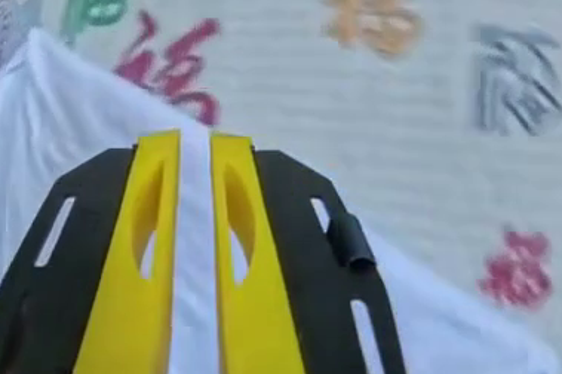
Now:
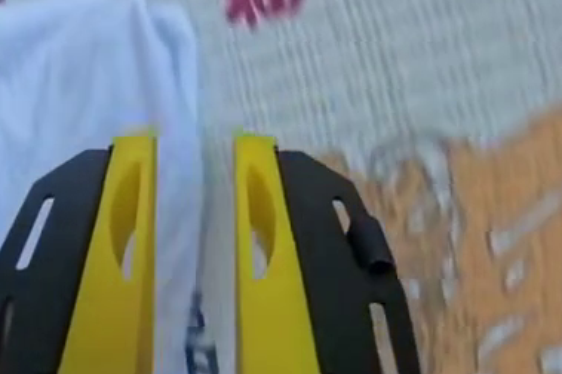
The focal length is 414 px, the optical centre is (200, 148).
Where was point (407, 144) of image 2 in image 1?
out of view
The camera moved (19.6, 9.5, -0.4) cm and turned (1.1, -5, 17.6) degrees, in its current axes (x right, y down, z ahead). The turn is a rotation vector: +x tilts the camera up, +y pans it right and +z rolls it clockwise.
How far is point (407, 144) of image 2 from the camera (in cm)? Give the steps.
In image 1: out of view, so can't triangulate
Depth by eye: about 16.4 cm
